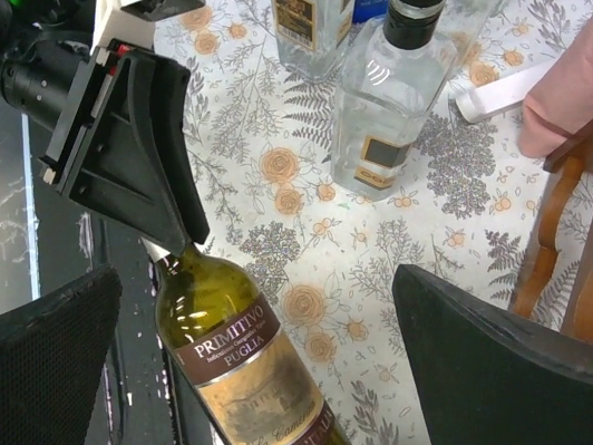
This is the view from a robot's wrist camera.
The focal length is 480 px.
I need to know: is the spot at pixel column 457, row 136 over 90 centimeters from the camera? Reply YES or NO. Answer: NO
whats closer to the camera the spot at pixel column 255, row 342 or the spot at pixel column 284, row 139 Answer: the spot at pixel column 255, row 342
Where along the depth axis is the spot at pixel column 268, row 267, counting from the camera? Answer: 48.2 centimeters
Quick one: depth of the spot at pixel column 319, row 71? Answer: 51.3 centimeters
